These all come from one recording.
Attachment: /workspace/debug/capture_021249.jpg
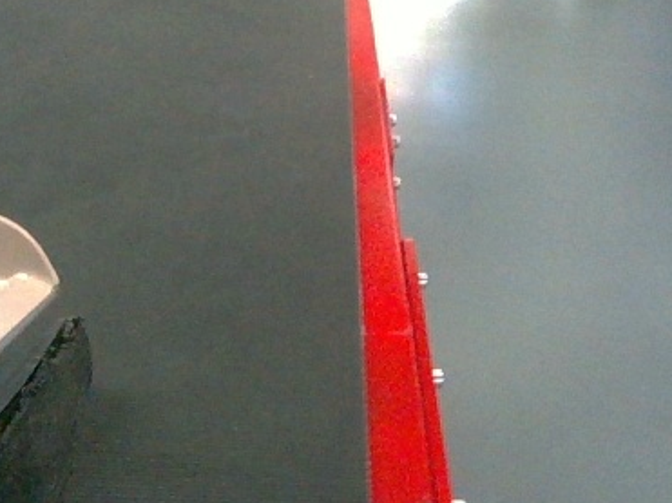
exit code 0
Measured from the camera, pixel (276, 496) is 13.5 inches away.
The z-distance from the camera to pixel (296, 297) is 18.0 inches.
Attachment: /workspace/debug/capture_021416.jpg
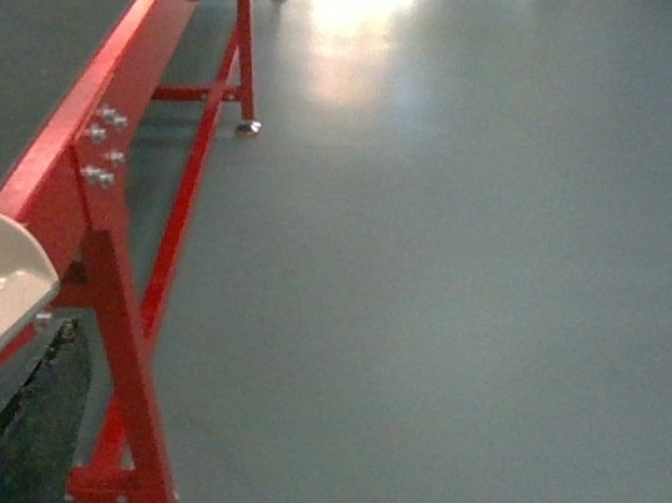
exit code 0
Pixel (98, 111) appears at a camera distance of 27.3 inches.
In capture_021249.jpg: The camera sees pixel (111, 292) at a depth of 17.7 inches.
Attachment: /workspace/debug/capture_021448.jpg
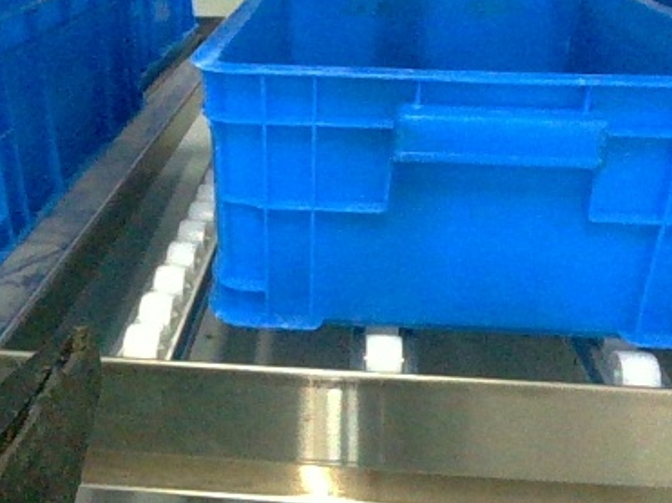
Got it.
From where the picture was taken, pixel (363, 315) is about 17.2 inches away.
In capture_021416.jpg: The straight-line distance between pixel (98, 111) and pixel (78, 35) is 7.7 inches.
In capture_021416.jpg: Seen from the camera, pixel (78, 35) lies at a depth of 32.6 inches.
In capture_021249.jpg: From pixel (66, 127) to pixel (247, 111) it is 6.5 inches.
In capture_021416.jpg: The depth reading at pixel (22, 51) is 31.0 inches.
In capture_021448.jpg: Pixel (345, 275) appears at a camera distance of 16.6 inches.
